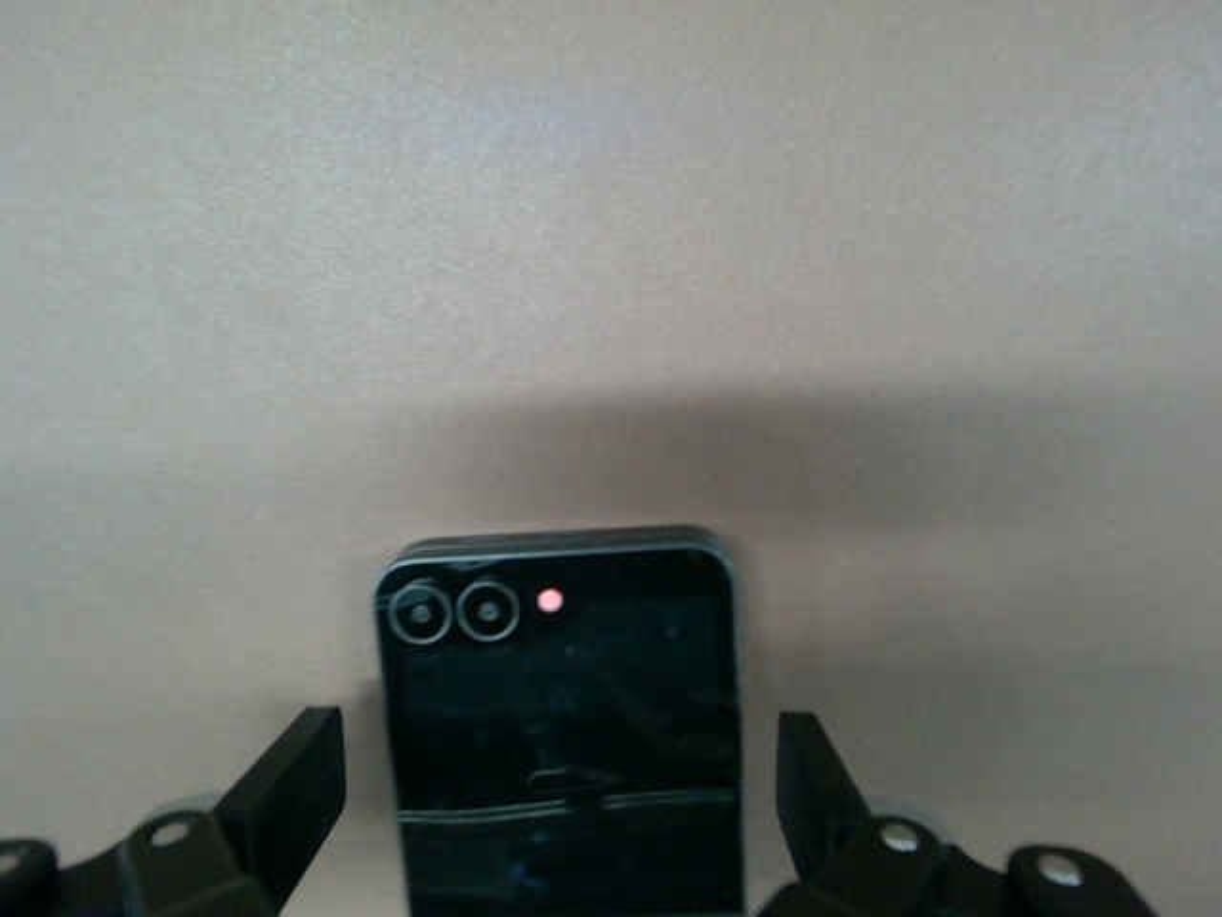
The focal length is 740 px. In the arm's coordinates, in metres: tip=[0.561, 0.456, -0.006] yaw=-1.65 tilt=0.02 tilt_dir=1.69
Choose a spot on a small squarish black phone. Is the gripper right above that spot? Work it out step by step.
Small squarish black phone: pixel (558, 736)
Going straight down, the gripper lands at: (566, 730)
Error right in the image ≈ 0.000 m
Error up in the image ≈ 0.008 m
Image right, in the arm's axes = (cos(yaw), sin(yaw)) = (cos(-1.65), sin(-1.65)) = (-0.079, -0.997)
Image up, in the arm's axes = (-sin(yaw), cos(yaw)) = (0.997, -0.079)
Move = error right * image right + error up * image up = 0.000 * (-0.079, -0.997) + 0.008 * (0.997, -0.079) = (0.008, -0.001) m
Goal = tip + move = (0.561, 0.456) + (0.008, -0.001) = (0.569, 0.455) m
Length of the move = sqrt(0.008^2 + (-0.001)^2) = 0.008 m
Lined up (within 0.02 m)? 0.008 < 0.02, so yes
